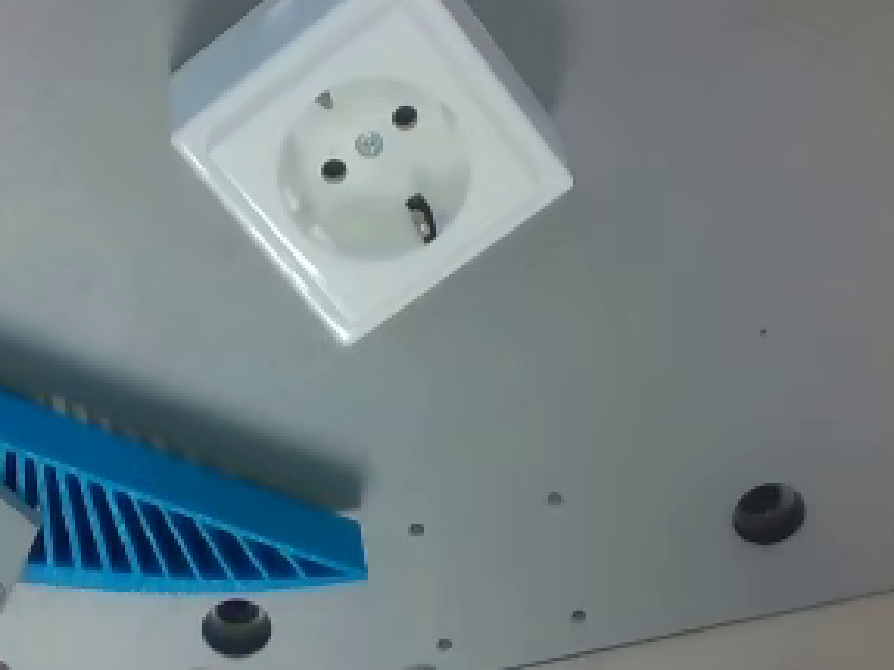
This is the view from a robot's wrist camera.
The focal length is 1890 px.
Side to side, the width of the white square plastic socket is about 63mm.
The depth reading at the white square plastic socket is 396mm.
